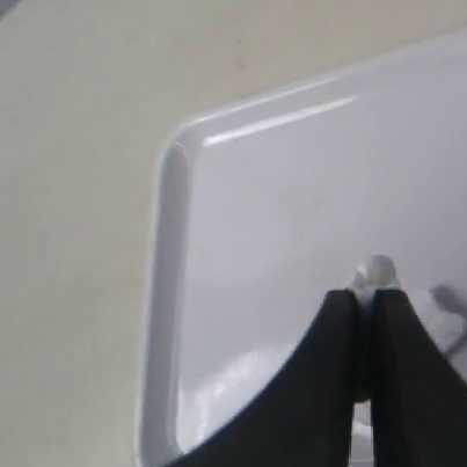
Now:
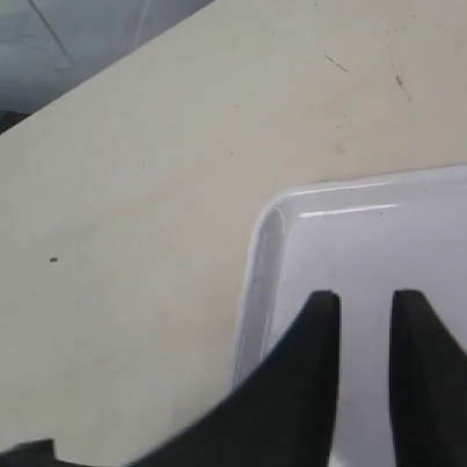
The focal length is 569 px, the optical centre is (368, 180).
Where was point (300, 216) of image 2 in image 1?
[205, 145]
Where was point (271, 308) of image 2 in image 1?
[184, 249]
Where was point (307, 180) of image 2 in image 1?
[210, 105]
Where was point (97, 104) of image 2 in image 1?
out of view
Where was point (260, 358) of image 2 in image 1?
[177, 304]
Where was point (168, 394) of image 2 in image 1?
[88, 358]
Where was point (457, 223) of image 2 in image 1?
[369, 121]
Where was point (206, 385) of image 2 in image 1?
[126, 342]
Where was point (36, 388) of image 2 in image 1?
out of view
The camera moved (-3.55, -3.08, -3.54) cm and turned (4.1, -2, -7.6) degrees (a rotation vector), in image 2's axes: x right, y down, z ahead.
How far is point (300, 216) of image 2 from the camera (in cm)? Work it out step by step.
In image 1: (205, 145)
Lens distortion: small
Without the rotation = (205, 145) rotated by (-4.1, 2, 7.6) degrees = (230, 166)
Disparity in x = 230 - 300 = -70 px
Pixels from centre = 230 - 368 = -138 px
Depth = (focal length * move right - pixels from centre * move ahead) / disparity = (569 * (-3.55) - (-138) * (-3.54)) / (-70) = (-2019.95 - 488.52) / (-70) = -2508.47 / (-70) = 35.8 cm
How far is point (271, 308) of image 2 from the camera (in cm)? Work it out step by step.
In image 1: (184, 249)
Lens distortion: small
Without the rotation = (184, 249) rotated by (-4.1, 2, 7.6) degrees = (194, 266)
Disparity in x = 194 - 271 = -77 px
Pixels from centre = 194 - 368 = -174 px
Depth = (focal length * move right - pixels from centre * move ahead) / disparity = (569 * (-3.55) - (-174) * (-3.54)) / (-77) = (-2019.95 - 615.96) / (-77) = -2635.91 / (-77) = 34.2 cm
